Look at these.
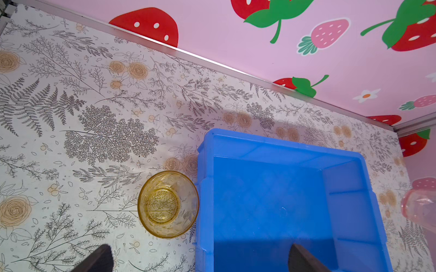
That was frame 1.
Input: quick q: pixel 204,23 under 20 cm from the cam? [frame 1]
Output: no
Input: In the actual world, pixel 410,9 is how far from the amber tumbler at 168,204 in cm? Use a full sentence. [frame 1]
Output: The straight-line distance between pixel 410,9 and the amber tumbler at 168,204 is 56.6 cm.
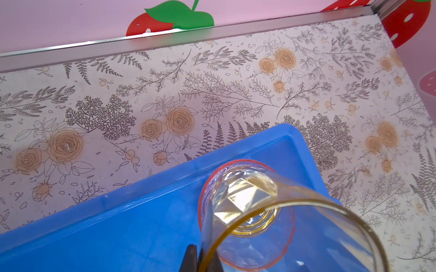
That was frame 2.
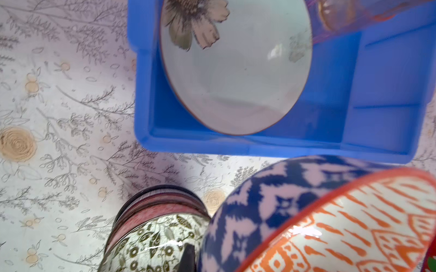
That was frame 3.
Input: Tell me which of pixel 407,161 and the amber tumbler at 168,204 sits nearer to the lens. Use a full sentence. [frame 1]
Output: Of pixel 407,161 and the amber tumbler at 168,204, the lower depth value goes to the amber tumbler at 168,204.
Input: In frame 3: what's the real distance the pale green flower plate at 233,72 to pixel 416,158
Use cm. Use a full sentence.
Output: Going straight from the pale green flower plate at 233,72 to pixel 416,158 covers 47.9 cm.
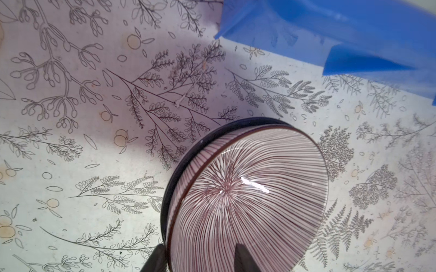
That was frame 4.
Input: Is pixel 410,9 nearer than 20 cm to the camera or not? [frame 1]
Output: no
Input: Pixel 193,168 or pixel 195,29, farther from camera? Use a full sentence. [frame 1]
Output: Of pixel 193,168 and pixel 195,29, the camera is farther from pixel 195,29.
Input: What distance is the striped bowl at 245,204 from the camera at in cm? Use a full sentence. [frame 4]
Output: Looking through the camera, the striped bowl at 245,204 is about 14.9 cm away.
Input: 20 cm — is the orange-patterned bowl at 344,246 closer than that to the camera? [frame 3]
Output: yes
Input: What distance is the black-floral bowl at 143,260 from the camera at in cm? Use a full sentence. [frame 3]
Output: Judging by eye, the black-floral bowl at 143,260 is 19.5 cm from the camera.
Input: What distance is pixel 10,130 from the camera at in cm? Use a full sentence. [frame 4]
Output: Relative to the camera, pixel 10,130 sits at a depth of 11.7 cm.
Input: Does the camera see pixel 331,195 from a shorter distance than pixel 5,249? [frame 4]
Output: no
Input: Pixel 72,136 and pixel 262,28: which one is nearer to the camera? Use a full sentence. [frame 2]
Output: Depth-wise, of pixel 72,136 and pixel 262,28, the nearer is pixel 72,136.
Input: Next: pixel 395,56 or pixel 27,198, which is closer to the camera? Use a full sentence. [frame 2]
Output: Of the two, pixel 395,56 and pixel 27,198, the one nearest the camera is pixel 27,198.
